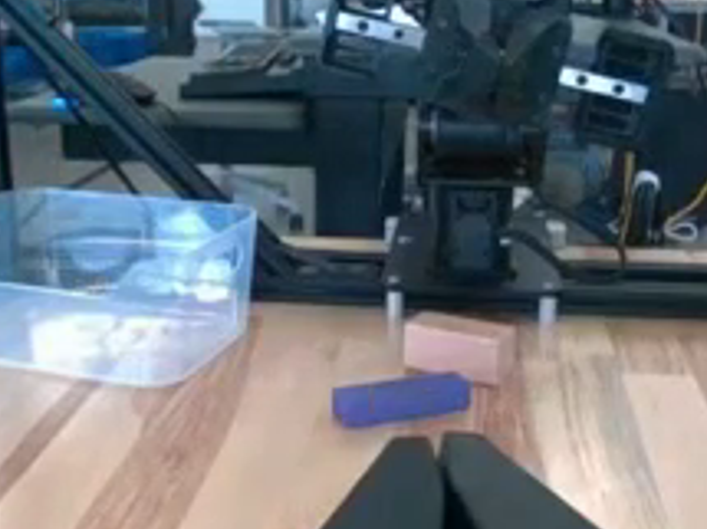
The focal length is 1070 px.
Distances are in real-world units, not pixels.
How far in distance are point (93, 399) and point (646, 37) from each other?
1.210 feet

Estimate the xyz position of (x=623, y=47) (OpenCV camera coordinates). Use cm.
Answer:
(14.7, -11.8, 59.5)

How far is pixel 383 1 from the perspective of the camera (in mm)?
602

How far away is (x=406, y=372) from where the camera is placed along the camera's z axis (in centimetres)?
64.9

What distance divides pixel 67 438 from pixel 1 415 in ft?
0.170

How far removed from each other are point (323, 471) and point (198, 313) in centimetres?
14.4

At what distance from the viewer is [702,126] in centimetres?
375.4

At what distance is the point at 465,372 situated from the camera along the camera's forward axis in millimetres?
650

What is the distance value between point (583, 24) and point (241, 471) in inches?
12.21

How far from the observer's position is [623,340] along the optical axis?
2.322 ft

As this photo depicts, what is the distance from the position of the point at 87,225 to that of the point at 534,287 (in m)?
0.322

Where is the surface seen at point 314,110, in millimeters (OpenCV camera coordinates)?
(-47, -180, 1264)

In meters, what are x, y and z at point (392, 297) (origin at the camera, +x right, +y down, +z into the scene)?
(0.027, 0.024, 0.753)

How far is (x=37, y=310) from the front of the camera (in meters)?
0.646

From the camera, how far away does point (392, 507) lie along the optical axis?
8.6 cm

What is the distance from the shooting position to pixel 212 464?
1.735 ft

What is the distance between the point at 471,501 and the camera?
0.289 feet
